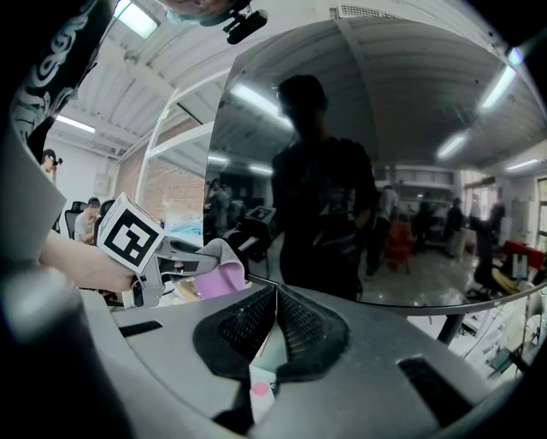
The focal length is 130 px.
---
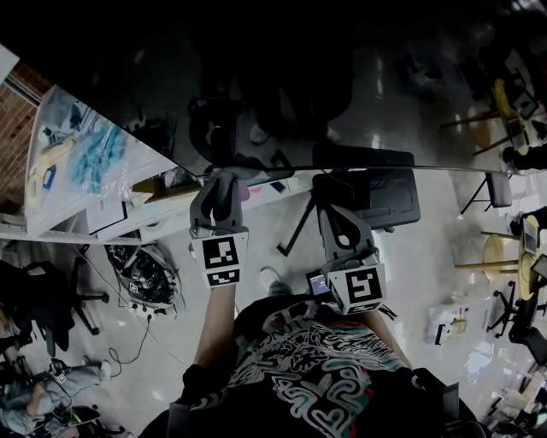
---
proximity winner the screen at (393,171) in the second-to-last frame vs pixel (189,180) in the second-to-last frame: screen at (393,171) in the second-to-last frame
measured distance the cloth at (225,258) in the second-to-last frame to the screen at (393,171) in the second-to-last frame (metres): 0.294
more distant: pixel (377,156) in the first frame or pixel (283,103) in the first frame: pixel (283,103) in the first frame
